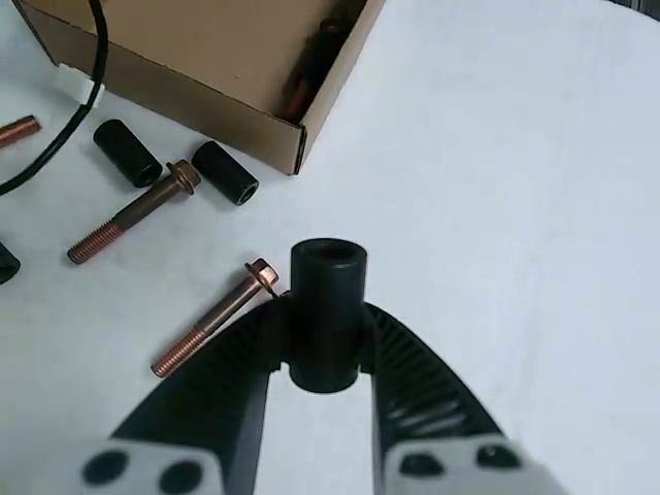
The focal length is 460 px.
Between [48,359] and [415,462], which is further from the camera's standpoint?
[48,359]

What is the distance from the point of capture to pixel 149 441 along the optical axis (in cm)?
8.2

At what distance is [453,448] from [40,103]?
10.57 inches

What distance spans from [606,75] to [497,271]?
16.7cm

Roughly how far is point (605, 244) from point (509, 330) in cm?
8.5

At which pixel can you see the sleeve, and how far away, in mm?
(328,272), 118 mm

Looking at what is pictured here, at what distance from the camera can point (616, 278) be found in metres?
0.277

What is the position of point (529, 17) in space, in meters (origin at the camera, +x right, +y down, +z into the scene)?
(0.131, -0.158, 0.319)

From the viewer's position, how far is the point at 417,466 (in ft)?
0.249

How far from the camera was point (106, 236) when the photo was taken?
9.07 inches

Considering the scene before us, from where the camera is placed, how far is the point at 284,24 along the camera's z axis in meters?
0.286

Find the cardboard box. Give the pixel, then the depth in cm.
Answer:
(207, 108), 23.1 cm

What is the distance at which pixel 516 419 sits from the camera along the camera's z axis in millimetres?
247

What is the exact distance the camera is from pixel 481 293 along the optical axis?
0.261m

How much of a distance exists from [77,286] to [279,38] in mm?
181

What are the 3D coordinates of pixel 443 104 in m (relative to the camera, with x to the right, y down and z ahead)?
(0.065, -0.089, 0.289)

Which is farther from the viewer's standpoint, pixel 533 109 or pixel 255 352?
pixel 533 109

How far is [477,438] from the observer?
8.3cm

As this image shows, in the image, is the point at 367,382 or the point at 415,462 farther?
the point at 367,382
